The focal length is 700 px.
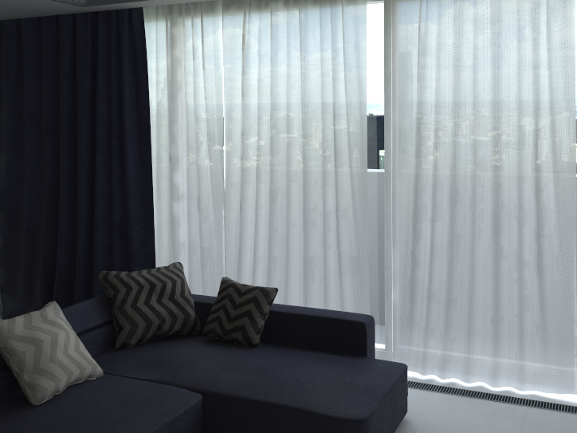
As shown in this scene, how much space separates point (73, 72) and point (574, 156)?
3.81 meters

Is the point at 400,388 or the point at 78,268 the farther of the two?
the point at 78,268

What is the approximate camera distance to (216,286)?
212 inches

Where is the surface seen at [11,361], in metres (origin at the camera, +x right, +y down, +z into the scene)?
(-1.35, 0.70, 3.48)

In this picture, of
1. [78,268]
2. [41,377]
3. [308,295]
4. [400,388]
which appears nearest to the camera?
[41,377]

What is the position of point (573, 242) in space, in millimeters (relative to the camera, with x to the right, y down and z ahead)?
(1685, 150, 4254)

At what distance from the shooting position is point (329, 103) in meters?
4.83

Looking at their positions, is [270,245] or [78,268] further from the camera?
[78,268]

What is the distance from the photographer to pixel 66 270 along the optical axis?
5.83 metres

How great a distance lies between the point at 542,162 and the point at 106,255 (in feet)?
11.0

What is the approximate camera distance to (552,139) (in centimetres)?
420

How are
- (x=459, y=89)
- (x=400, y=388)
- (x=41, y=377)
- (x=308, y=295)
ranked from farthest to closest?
(x=308, y=295) > (x=459, y=89) > (x=400, y=388) > (x=41, y=377)

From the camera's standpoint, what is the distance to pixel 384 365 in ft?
13.4

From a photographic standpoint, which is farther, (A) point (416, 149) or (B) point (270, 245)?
(B) point (270, 245)

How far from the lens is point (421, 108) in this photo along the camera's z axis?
14.6 feet

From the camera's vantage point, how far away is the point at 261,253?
5.19 meters

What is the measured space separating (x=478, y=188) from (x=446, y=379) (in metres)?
1.24

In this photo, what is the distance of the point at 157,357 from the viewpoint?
13.5 ft

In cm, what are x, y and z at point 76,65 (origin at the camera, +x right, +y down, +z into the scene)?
(-173, -123, 561)

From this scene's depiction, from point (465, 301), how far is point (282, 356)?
1.26 m

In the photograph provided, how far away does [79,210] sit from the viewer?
5.65m

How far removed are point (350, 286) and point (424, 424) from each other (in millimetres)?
1154

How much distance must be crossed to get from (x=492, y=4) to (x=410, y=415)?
8.11 feet
